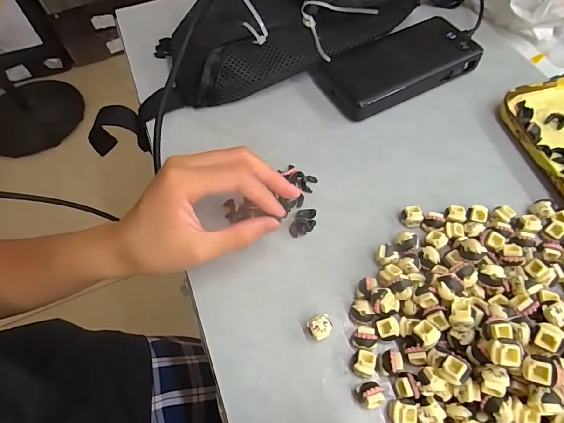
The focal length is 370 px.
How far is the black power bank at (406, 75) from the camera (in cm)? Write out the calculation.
Opposite edges: (330, 100), (469, 38)
Physical span ≈ 15.7 cm
Span in the image = √((469 - 330)² + (100 - 38)²) = 152 px
Depth = focal length × physical span / span in the image = 370 × 15.7 / 152 = 38.2 cm
